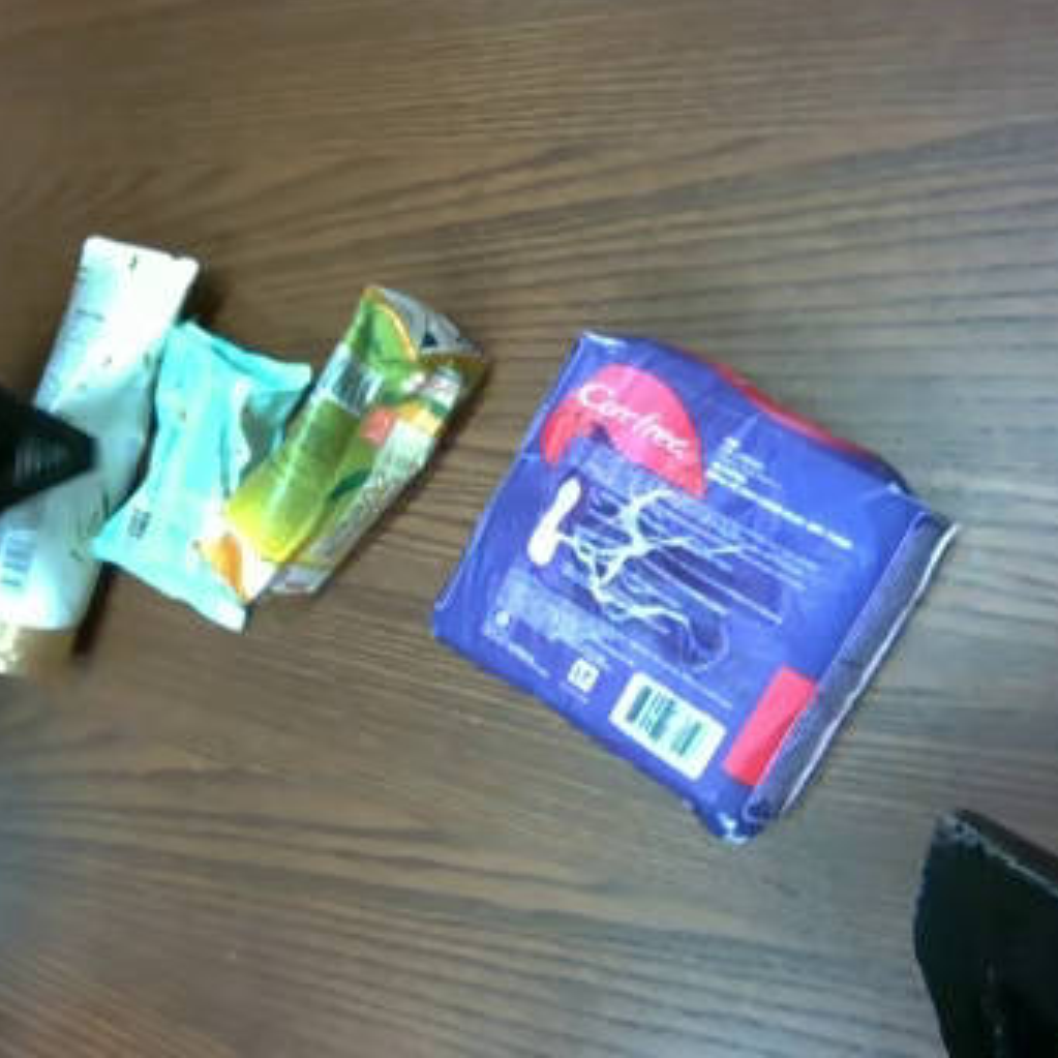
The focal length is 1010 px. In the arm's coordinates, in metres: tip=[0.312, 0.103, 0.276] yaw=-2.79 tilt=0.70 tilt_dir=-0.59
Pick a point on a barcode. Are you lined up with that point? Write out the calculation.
Barcode: at (659, 718)
Spot straight below the gripper: (771, 695)
Error right in the image ≈ -0.034 m
Error up in the image ≈ -0.008 m
Image right, in the arm's axes = (cos(yaw), sin(yaw)) = (cos(-2.79), sin(-2.79)) = (-0.939, -0.344)
Image up, in the arm's axes = (-sin(yaw), cos(yaw)) = (0.344, -0.939)
Move = error right × image right + error up × image up = -0.034 × (-0.939, -0.344) + (-0.008) × (0.344, -0.939) = (0.029, 0.019) m
Goal = tip + move = (0.312, 0.103) + (0.029, 0.019) = (0.341, 0.122) m
Distance to move = √(0.029² + 0.019²) = 0.035 m
Lined up (within 0.02 m)? 0.035 ≥ 0.02, so no
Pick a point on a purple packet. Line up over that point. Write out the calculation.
Purple packet: at (705, 547)
Spot straight below the gripper: (771, 695)
Error right in the image ≈ -0.019 m
Error up in the image ≈ 0.045 m
Image right, in the arm's axes = (cos(yaw), sin(yaw)) = (cos(-2.79), sin(-2.79)) = (-0.939, -0.344)
Image up, in the arm's axes = (-sin(yaw), cos(yaw)) = (0.344, -0.939)
Move = error right × image right + error up × image up = -0.019 × (-0.939, -0.344) + 0.045 × (0.344, -0.939) = (0.033, -0.036) m
Goal = tip + move = (0.312, 0.103) + (0.033, -0.036) = (0.345, 0.067) m
Distance to move = √(0.033² + (-0.036)²) = 0.049 m
Lined up before the move (within 0.02 m)? 0.049 ≥ 0.02, so no
